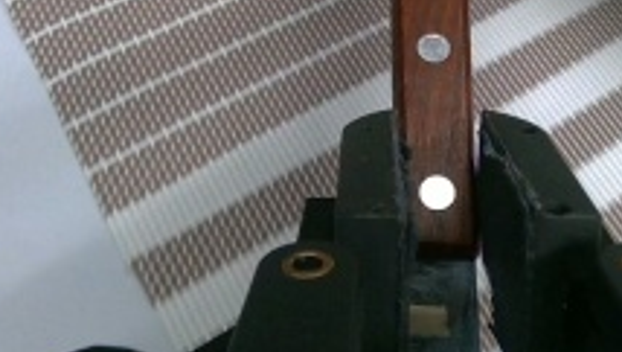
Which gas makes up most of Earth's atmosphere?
Nitrogen makes up most of Earth's atmosphere.

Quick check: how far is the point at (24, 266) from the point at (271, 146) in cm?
Best guess: 5.8 cm.

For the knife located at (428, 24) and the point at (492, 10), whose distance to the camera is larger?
My answer is the point at (492, 10).

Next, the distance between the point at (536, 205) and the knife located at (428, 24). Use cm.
It's about 3.5 cm.

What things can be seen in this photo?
Gripper jaws, riveted wooden handle, striped woven mat, pale surface

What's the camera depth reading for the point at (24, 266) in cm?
Roughly 14.4 cm from the viewpoint.

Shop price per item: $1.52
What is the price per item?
The price per item is $1.52.

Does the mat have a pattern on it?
Yes, it does

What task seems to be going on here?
A gripper seems to be grasping or handling an item by its handle.

